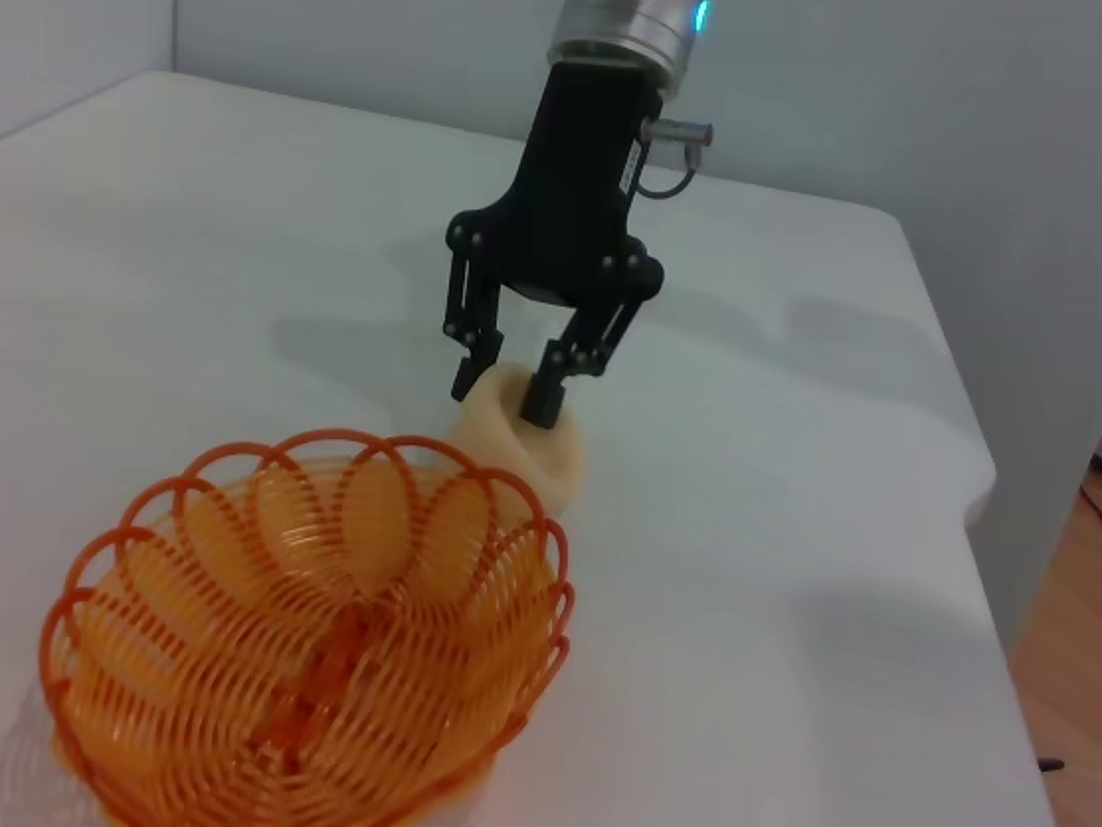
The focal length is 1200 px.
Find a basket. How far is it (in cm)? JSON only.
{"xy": [311, 655], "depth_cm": 36.2}
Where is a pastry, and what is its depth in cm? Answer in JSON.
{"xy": [527, 448], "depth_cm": 45.5}
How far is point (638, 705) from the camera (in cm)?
38.6
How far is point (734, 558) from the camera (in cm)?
46.7
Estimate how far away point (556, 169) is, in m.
0.455
